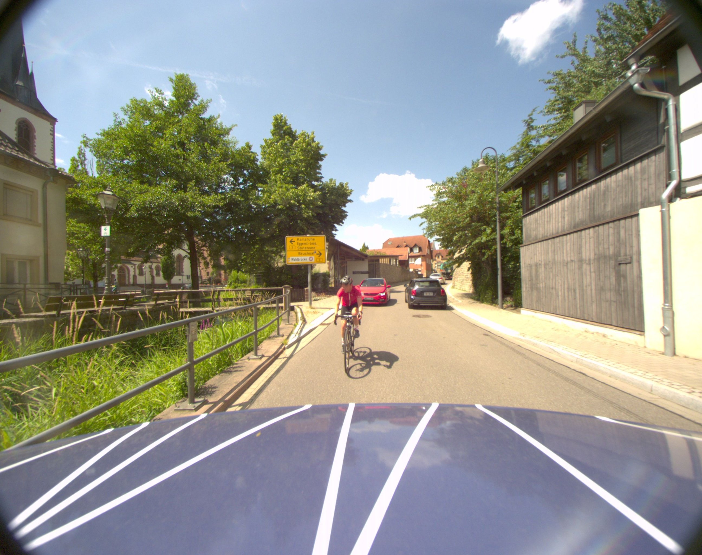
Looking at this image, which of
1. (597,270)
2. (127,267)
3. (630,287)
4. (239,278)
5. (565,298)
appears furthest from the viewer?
(127,267)

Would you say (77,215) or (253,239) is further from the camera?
(253,239)

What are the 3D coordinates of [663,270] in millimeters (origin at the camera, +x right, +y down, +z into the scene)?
(5218, -156, 4131)

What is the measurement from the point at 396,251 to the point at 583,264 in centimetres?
4705

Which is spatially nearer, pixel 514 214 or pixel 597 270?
pixel 597 270

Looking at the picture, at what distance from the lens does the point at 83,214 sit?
12.3 metres

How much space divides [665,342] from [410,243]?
64517 millimetres

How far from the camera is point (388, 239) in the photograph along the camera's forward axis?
234ft

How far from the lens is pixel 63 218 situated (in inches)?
470

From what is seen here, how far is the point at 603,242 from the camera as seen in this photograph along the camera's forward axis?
17.7 feet

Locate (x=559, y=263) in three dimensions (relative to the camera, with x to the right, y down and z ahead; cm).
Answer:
(568, -46, 677)

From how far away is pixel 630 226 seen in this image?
186 inches

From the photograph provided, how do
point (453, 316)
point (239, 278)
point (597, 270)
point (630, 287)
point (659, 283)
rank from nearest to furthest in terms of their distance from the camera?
point (659, 283) < point (630, 287) < point (597, 270) < point (453, 316) < point (239, 278)

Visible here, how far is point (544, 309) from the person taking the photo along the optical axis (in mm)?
7526

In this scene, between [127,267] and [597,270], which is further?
[127,267]

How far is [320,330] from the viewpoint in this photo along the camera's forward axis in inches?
304

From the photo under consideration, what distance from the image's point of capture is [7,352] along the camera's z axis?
4497mm

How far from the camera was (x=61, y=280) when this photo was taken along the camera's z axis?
11793 mm

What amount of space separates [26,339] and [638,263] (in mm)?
11751

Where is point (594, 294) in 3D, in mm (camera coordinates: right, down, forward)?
(5513, 319, 5625)

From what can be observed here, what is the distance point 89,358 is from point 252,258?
64.2 ft

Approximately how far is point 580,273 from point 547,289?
1.42m

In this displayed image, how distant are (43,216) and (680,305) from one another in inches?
818
